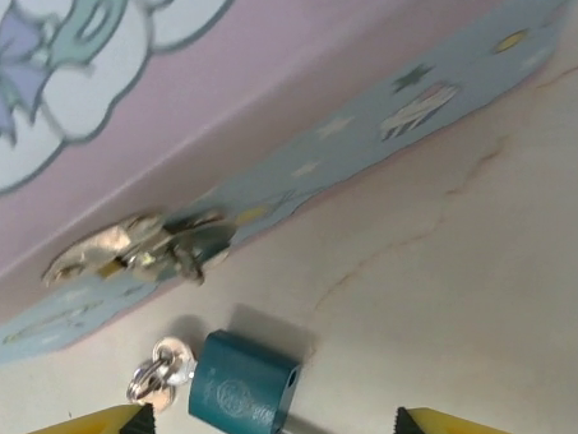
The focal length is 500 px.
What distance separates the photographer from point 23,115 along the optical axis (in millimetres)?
67

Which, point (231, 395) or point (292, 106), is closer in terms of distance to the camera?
point (292, 106)

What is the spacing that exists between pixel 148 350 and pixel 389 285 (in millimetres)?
74

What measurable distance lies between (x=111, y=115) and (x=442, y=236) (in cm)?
8.4

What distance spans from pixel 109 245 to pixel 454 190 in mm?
81

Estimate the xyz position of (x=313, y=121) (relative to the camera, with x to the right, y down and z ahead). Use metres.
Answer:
(0.003, -0.014, 0.074)

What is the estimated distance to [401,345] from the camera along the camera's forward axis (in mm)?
121

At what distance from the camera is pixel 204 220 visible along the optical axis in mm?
91

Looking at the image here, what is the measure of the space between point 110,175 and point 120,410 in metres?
0.04

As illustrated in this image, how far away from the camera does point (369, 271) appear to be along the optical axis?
0.12 m

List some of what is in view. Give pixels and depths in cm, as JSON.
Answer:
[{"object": "counter", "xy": [525, 277], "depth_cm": 11.4}, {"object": "tin", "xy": [283, 84], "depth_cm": 5.8}, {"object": "key", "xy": [158, 373], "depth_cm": 14.3}, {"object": "padlock", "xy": [237, 391], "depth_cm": 12.4}]

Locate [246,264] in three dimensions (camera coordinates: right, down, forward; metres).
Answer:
(-0.012, 0.013, 0.137)

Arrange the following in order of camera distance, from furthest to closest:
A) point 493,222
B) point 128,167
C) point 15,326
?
point 493,222 → point 15,326 → point 128,167

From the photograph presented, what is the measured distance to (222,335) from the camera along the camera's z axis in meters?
0.13

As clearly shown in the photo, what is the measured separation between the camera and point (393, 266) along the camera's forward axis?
0.405 ft

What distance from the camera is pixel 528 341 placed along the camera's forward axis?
0.11 metres

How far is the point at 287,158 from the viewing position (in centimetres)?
8.4

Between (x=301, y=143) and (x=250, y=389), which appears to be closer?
(x=301, y=143)
